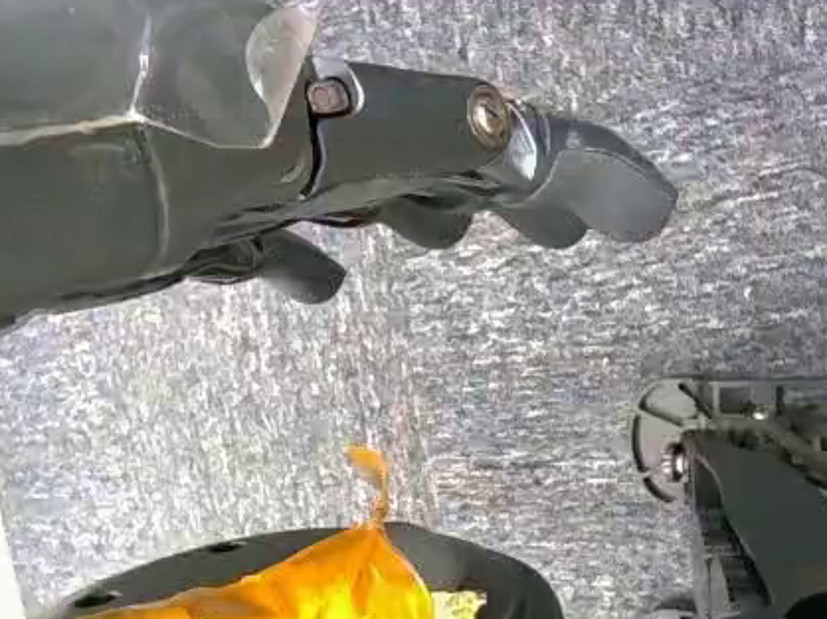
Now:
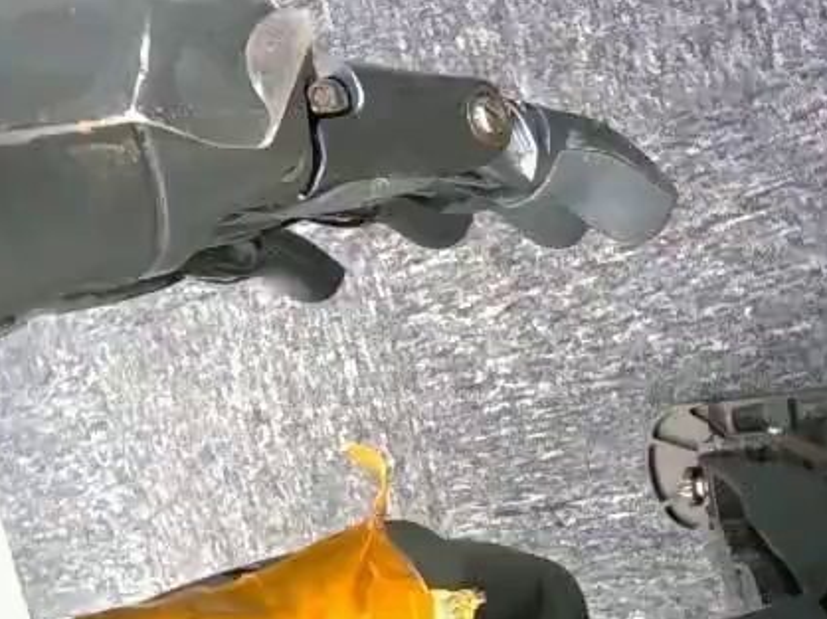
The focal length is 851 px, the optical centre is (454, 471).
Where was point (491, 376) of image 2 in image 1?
[484, 329]
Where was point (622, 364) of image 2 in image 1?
[616, 332]
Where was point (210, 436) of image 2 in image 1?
[195, 358]
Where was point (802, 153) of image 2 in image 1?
[821, 137]
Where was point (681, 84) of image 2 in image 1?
[708, 50]
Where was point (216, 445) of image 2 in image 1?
[200, 369]
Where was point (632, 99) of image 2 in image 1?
[656, 61]
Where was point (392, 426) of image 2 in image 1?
[381, 367]
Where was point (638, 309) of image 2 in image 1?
[638, 278]
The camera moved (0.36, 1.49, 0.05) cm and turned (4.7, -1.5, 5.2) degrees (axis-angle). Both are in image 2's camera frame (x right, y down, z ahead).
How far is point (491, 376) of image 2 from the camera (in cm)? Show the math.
Same point in image 1: (484, 329)
Lens distortion: small
Corrected for the turn = (484, 329) rotated by (-4.7, 1.5, -5.2) degrees = (496, 397)
Parallax in y = 397 − 376 = 21 px
Pixels from centre = 397 − 471 = -74 px
Depth = (focal length × move down − pixels from centre × move ahead) ÷ parallax = (851 × 1.49 − (-74) × 0.05) ÷ 21 = (1267.99 − (-3.7)) ÷ 21 = 1271.69 ÷ 21 = 60.6 cm
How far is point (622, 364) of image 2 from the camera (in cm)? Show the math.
Same point in image 1: (616, 332)
Lens distortion: small
Corrected for the turn = (616, 332) rotated by (-4.7, 1.5, -5.2) degrees = (627, 387)
Parallax in y = 387 − 364 = 23 px
Pixels from centre = 387 − 471 = -84 px
Depth = (focal length × move down − pixels from centre × move ahead) ÷ parallax = (851 × 1.49 − (-84) × 0.05) ÷ 23 = (1267.99 − (-4.2)) ÷ 23 = 1272.19 ÷ 23 = 55.3 cm
